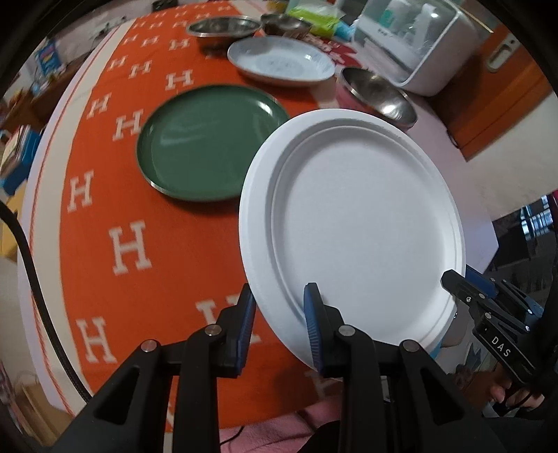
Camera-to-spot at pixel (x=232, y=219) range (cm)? 19.8 centimetres
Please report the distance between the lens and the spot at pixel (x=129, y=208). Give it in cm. 18.1 centimetres
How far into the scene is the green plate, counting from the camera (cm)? 21.0 centimetres
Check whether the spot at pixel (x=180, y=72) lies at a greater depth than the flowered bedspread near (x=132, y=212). Not in this picture
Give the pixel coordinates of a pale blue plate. (x=283, y=60)
